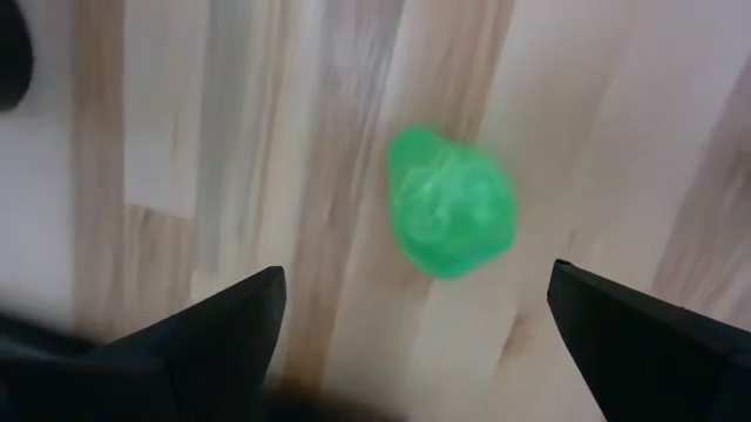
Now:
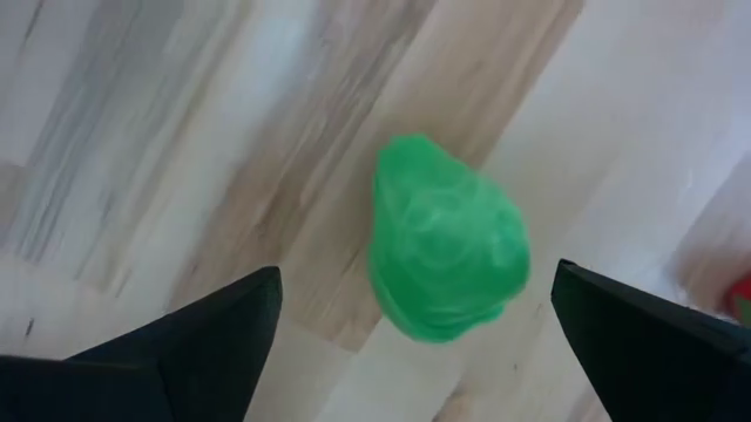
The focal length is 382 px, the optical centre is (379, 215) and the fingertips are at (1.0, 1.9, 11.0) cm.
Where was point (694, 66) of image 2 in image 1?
out of view
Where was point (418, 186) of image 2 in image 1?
[408, 169]
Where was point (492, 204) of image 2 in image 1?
[457, 171]
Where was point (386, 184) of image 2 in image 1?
[390, 173]
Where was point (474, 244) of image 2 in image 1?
[446, 203]
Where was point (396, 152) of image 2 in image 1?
[397, 147]
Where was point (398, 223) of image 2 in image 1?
[395, 201]
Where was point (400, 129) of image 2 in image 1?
[402, 127]
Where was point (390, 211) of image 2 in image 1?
[392, 193]
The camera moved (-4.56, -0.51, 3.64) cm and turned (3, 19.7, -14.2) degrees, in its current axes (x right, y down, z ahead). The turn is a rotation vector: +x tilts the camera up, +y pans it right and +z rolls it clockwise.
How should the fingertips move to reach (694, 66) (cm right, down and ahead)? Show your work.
Same point in image 1: out of view, so can't triangulate
Estimated depth ≈ 13.4 cm
Right of the camera ≈ 11.2 cm
Down from the camera ≈ -5.3 cm
From the fingertips = (right, down, depth) − fingertips = (11.2, -5.3, 13.4) − (1.0, 1.9, 11.0) = (10.2, -7.2, 2.4) cm
Between the fingers? no
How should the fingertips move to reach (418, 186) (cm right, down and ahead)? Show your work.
Same point in image 1: (408, 169)
Lens distortion: small
Without the rotation = (408, 169) rotated by (-3, -19.7, 14.2) degrees = (284, 180)
Shift in x = 284 − 418 = -134 px
Pixels from centre = 284 − 379 = -95 px
Depth = (focal length × move right − pixels from centre × move ahead) ÷ shift = (382 × (-4.56) − (-95) × 3.64) ÷ (-134) = (-1741.92 − (-345.8)) ÷ (-134) = -1396.12 ÷ (-134) = 10.4 cm
Right of the camera = (x − centre x) × depth ÷ focal length = (418 − 379) × 10.4 ÷ 382 = 1.1 cm
Down from the camera = (y − centre y) × depth ÷ focal length = (186 − 215) × 10.4 ÷ 382 = -0.8 cm
From the fingertips = (right, down, depth) − fingertips = (1.1, -0.8, 10.4) − (1.0, 1.9, 11.0) = (0.1, -2.7, -0.6) cm
Between the fingers? no
